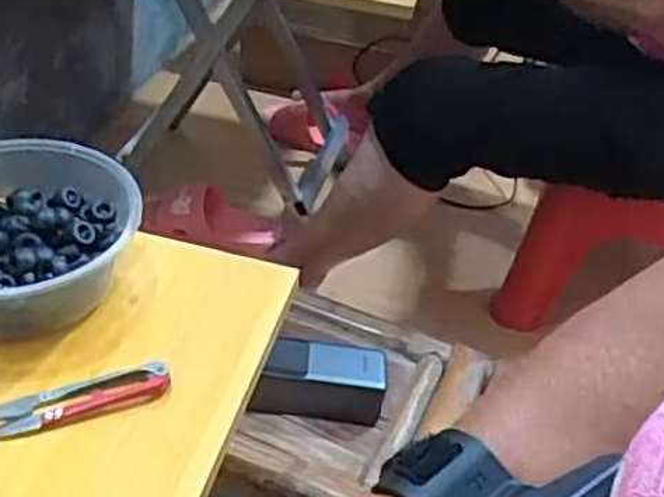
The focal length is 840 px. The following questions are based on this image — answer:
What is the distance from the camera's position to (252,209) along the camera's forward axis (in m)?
1.373

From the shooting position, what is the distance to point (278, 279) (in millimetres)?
527

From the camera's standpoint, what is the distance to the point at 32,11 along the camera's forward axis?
1220 mm

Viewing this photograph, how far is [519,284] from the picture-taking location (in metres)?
1.262

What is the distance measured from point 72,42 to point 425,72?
2.259 ft

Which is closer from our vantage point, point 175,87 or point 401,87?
point 401,87

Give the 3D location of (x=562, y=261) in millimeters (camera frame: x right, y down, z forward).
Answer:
(327, 17, 1233)

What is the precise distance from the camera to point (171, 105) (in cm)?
173.1

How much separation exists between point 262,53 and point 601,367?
1335mm

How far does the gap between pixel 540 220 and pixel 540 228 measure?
0.041 ft

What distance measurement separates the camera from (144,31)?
1.596m

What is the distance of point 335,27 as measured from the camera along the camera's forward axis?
1504 mm

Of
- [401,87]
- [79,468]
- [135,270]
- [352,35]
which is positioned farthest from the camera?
[352,35]

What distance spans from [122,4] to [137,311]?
109.9 centimetres

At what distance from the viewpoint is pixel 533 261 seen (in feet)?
4.093

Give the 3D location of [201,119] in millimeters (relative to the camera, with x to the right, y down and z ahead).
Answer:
(-252, -247, 1595)

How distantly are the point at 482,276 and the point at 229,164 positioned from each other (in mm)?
464

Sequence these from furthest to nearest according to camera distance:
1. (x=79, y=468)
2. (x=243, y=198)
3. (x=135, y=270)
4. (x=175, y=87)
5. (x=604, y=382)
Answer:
(x=175, y=87)
(x=243, y=198)
(x=135, y=270)
(x=79, y=468)
(x=604, y=382)

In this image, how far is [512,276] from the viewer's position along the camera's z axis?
1262mm

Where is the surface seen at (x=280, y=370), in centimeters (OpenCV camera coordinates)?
(-4.6, 10.9, 75.7)

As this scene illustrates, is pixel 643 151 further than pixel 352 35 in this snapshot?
No

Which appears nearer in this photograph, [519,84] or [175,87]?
[519,84]

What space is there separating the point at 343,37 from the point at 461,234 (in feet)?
1.412
